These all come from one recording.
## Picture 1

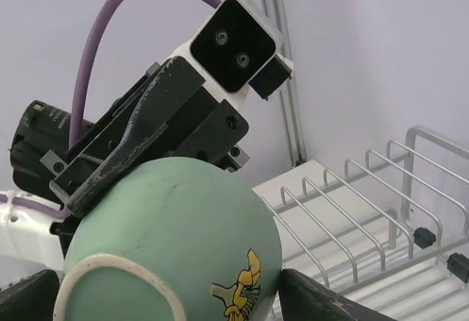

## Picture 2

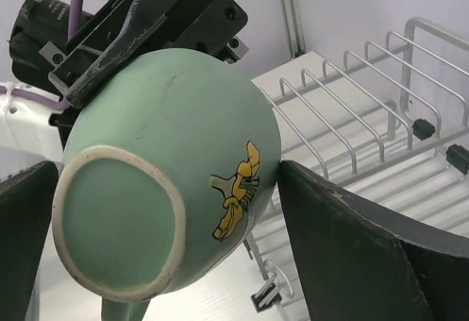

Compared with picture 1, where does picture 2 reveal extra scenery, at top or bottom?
bottom

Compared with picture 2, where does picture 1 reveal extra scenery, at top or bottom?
top

